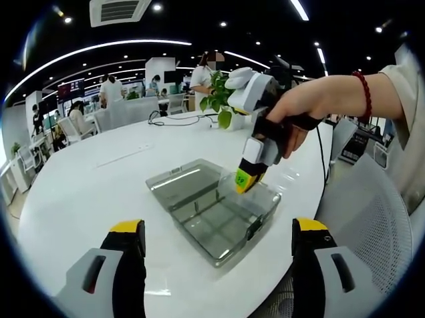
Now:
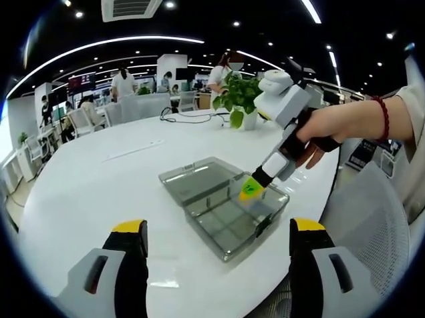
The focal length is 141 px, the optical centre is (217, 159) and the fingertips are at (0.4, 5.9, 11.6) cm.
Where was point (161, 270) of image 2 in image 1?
[152, 279]
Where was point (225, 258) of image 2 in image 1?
[217, 263]
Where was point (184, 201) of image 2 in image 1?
[172, 207]
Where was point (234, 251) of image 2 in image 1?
[226, 255]
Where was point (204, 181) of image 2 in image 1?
[191, 185]
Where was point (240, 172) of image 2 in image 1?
[227, 173]
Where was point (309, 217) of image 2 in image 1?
[306, 215]
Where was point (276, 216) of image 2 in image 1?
[268, 217]
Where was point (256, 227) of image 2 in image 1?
[247, 230]
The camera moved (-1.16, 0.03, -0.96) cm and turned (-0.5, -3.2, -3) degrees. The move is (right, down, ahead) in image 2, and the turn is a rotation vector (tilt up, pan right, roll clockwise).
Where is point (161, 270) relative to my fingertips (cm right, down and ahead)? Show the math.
Same point in image 1: (152, 279)
Lens distortion: too large to triangulate
Depth by eye ≈ 14.7 cm
Right of the camera ≈ -8.3 cm
Down from the camera ≈ 16.4 cm
Offset = (right, down, depth) - fingertips = (-8.3, 16.4, 14.7) - (0.4, 5.9, 11.6) = (-8.7, 10.5, 3.1) cm
Would closing now pinch that exact spot? no
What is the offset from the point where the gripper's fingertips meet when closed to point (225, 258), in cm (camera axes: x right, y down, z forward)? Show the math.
Same point in image 1: (217, 263)
Lens distortion: too large to triangulate
Depth by eye ≈ 16.2 cm
Right of the camera ≈ 1.1 cm
Down from the camera ≈ 13.9 cm
Offset = (right, down, depth) - fingertips = (1.1, 13.9, 16.2) - (0.4, 5.9, 11.6) = (0.7, 8.0, 4.6) cm
Would closing now pinch that exact spot? no
